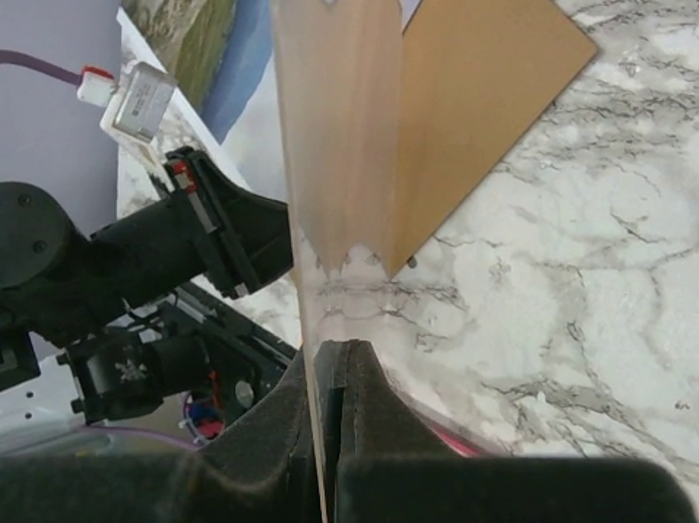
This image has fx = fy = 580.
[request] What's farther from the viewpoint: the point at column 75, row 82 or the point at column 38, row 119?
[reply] point at column 38, row 119
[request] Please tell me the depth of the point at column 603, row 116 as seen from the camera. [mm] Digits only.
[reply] 317
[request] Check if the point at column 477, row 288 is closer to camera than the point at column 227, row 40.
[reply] Yes
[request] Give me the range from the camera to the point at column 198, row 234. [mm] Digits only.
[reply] 366
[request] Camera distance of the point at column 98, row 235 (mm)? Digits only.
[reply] 365
